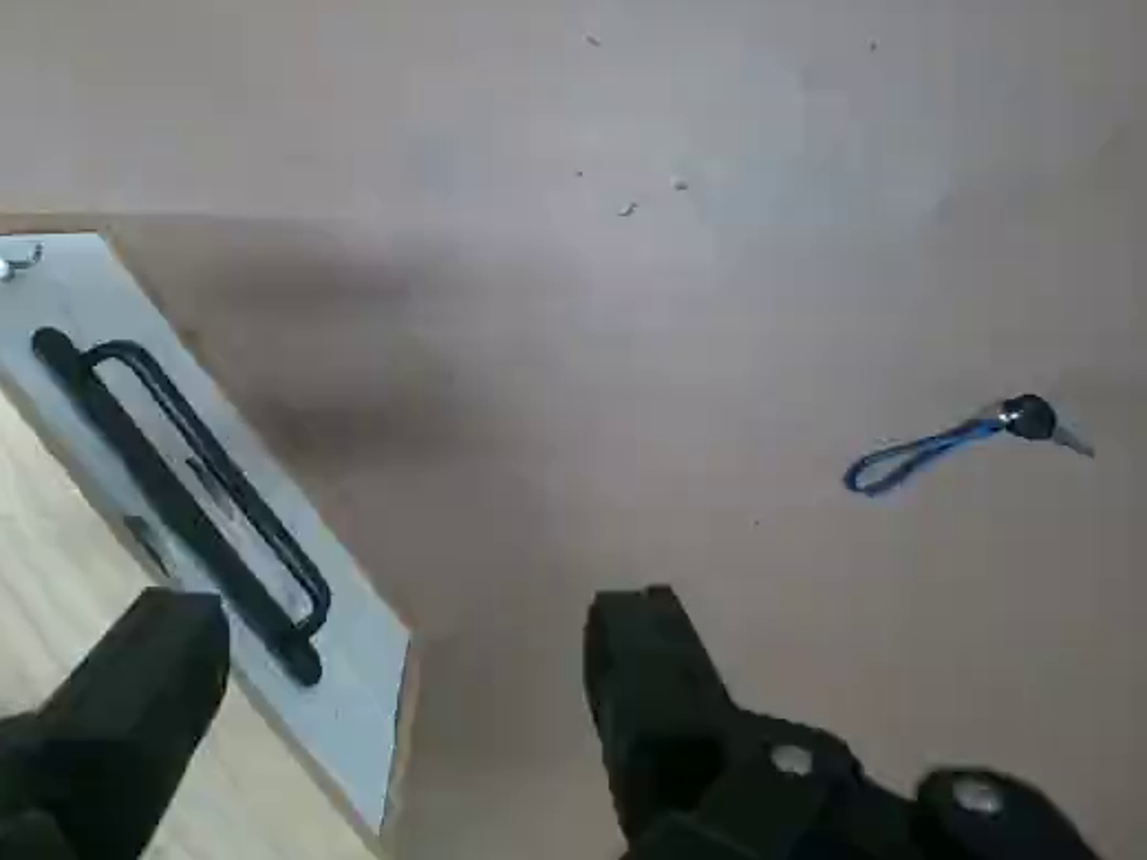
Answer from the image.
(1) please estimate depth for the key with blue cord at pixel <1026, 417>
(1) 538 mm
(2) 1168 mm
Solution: 1
